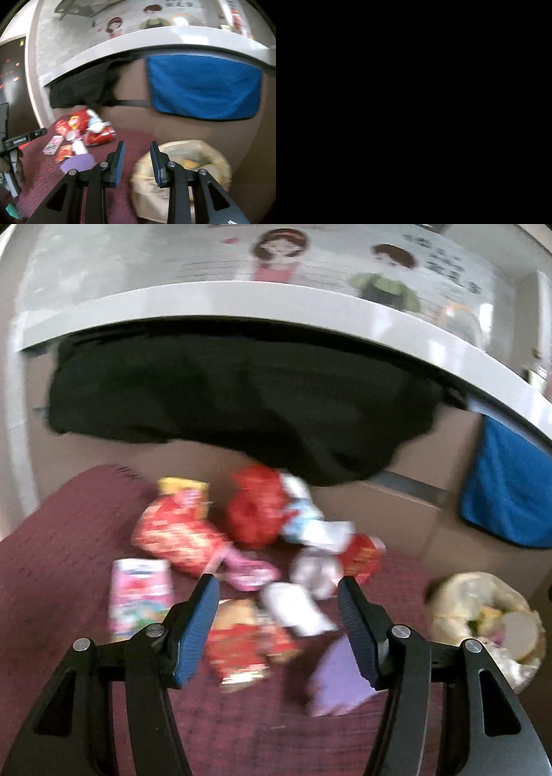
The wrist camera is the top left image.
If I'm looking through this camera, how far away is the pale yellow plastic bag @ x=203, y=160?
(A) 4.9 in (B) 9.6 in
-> (B)
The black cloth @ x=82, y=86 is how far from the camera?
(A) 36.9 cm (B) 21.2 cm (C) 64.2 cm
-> (A)
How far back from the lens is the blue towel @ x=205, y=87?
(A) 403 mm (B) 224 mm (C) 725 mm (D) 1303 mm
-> (B)
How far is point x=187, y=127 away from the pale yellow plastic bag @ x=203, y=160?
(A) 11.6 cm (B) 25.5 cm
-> (A)
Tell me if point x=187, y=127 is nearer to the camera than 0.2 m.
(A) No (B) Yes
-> (A)
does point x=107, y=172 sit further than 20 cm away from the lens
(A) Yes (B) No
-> (B)
